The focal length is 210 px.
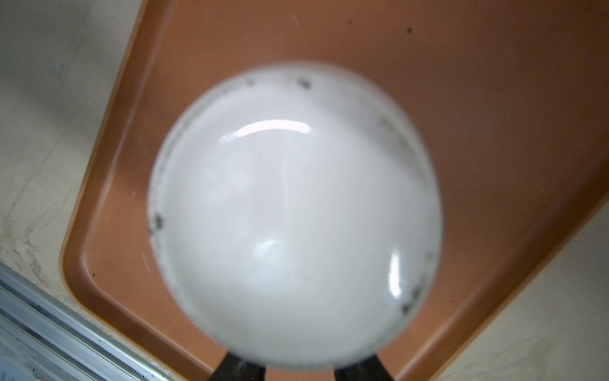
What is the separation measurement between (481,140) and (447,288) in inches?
3.49

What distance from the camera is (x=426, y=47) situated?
0.118 m

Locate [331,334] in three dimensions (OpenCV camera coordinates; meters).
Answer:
(0.009, 0.040, 0.062)

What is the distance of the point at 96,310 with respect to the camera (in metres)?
0.173

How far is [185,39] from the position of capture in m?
0.135

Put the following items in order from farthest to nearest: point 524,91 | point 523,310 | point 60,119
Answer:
point 60,119, point 523,310, point 524,91

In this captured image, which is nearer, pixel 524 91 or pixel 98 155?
pixel 524 91

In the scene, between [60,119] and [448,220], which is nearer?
[448,220]

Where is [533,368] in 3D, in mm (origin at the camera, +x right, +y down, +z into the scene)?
(157, 114, 144)

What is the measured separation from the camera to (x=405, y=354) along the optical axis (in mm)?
151

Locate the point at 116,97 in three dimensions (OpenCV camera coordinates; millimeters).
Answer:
(-119, -55, 138)

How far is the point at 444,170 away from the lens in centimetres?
12.7

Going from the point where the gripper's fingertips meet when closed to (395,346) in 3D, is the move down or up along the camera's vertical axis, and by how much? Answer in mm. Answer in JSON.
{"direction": "down", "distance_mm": 55}

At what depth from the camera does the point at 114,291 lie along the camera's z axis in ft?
0.582

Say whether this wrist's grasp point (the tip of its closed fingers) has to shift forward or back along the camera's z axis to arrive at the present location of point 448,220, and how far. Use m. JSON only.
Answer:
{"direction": "forward", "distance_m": 0.038}

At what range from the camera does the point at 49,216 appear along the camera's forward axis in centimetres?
17.7

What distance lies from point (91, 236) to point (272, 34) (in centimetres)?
19.8

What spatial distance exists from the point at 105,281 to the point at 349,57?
0.243 meters

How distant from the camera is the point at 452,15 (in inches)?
4.49

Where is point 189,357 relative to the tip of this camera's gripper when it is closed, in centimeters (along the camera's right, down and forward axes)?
(-9.1, 8.1, 8.3)

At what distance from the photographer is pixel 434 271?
0.127 m

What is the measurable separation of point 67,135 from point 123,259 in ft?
0.322

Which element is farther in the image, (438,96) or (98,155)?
(98,155)

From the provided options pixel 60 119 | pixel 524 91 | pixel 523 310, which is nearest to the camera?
pixel 524 91

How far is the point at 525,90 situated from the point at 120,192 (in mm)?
266

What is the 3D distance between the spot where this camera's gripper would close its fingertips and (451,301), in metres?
0.112

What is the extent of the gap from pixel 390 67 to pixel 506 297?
0.470 feet
